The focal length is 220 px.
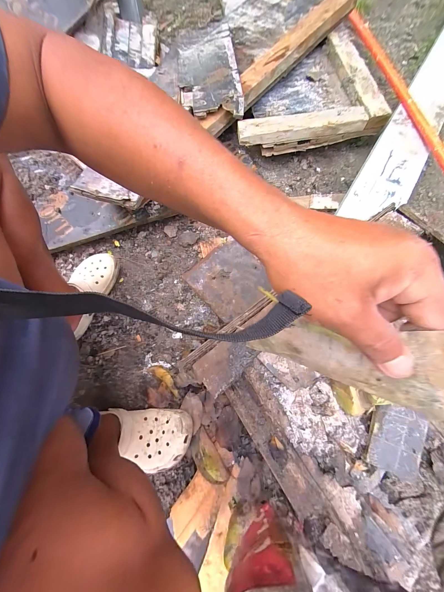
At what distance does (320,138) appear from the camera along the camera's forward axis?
0.751 metres

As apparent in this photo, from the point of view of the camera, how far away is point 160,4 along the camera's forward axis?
47.75 inches

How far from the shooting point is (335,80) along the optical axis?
2.708 feet

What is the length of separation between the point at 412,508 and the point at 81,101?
0.909 m

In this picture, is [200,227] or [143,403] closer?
[143,403]

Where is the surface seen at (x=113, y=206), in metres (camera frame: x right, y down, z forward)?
(-0.357, -0.294, 0.734)

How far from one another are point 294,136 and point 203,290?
590 millimetres

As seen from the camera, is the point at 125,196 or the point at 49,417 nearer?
the point at 49,417

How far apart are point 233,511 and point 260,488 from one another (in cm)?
7.0

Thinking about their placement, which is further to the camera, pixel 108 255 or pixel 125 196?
pixel 108 255

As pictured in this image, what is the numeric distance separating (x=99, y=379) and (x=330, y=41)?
4.700 ft

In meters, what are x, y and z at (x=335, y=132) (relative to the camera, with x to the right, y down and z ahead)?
(0.379, -0.548, 0.735)

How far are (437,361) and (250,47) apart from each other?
1.257 meters

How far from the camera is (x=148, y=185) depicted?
0.184 m

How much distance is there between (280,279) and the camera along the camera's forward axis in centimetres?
13.7

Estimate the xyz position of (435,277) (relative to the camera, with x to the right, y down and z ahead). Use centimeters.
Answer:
(11.2, -1.0, 11.5)

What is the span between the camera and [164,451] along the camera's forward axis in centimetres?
48.3

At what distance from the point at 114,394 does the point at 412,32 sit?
1997mm

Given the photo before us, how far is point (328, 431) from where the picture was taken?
0.578 metres

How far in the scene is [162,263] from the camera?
735mm

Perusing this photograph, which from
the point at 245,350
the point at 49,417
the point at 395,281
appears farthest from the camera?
the point at 245,350

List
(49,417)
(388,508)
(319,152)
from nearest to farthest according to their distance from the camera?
(49,417)
(388,508)
(319,152)

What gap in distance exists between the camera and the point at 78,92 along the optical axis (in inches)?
6.18
